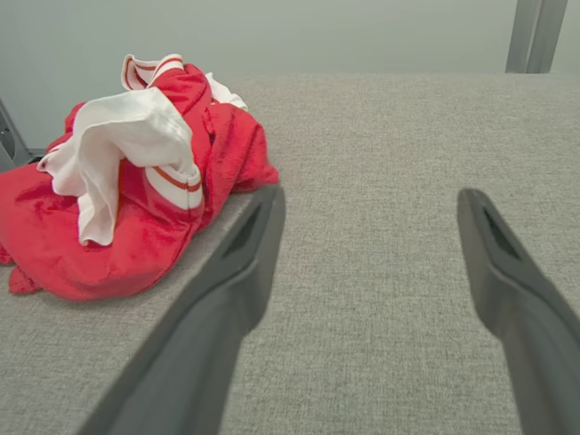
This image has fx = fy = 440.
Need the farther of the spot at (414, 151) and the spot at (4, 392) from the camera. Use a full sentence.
Seen from the camera, of the spot at (414, 151) and the spot at (4, 392) the further one is the spot at (414, 151).
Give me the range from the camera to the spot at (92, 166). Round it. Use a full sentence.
The photo places the spot at (92, 166) at a depth of 23 cm.
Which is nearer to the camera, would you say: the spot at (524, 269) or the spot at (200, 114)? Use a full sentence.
Between the spot at (524, 269) and the spot at (200, 114), the lens is nearest to the spot at (524, 269).
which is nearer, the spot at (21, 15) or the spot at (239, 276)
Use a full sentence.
Of the spot at (21, 15) and the spot at (239, 276), the shallower in depth is the spot at (239, 276).
